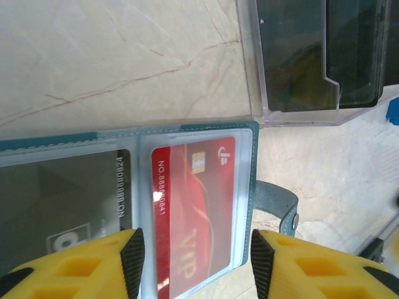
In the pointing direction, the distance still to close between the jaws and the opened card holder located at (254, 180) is 3 in.
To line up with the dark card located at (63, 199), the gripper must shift left.
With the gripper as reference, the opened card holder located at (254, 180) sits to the right.
